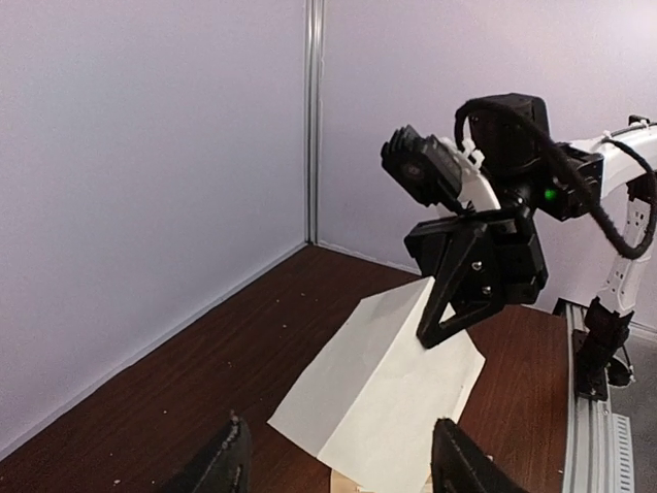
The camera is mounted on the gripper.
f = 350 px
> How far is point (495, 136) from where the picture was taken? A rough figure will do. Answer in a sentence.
It's about 246 millimeters away.
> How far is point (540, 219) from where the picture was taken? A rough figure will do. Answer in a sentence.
It's about 692 millimeters away.
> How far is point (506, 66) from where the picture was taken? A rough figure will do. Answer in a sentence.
It's about 599 millimeters away.
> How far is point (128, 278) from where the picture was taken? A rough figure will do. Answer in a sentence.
It's about 541 millimeters away.
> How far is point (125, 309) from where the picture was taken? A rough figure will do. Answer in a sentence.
It's about 542 millimeters away.
